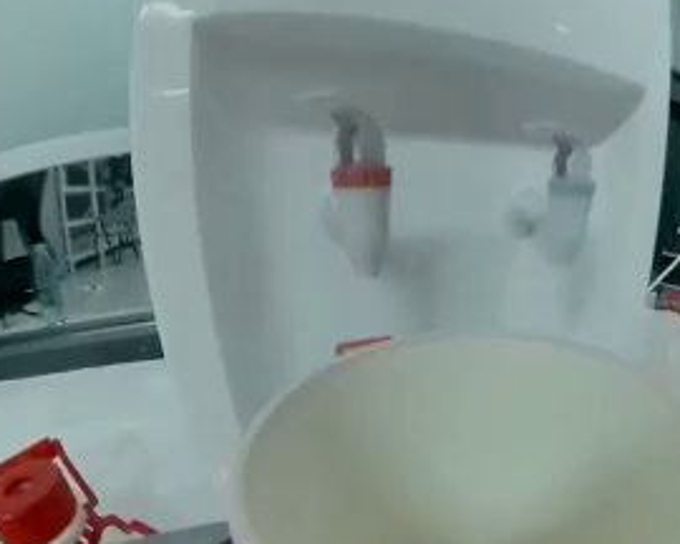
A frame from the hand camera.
[request] Find the depth of the spot at (275, 205). (Unit: cm)
[reply] Approximately 19 centimeters.
[request] Where along the depth axis is the red tap located at (358, 215), counting from the camera, in cm?
[reply] Approximately 15 centimeters.
[request] How far off is the spot at (290, 39) from whoever took this picture, in cm?
[reply] Approximately 16 centimeters.
[request] What's the z-distance of the spot at (240, 86) from the camera, in cm?
[reply] Approximately 17 centimeters.
[request] What is the distance between the red tap located at (358, 215) and the spot at (447, 260), measured point to point, in cm?
[reply] Approximately 8 centimeters.
[request] The pale tap located at (552, 205) or the spot at (447, 260), farther from camera?
[reply] The spot at (447, 260).
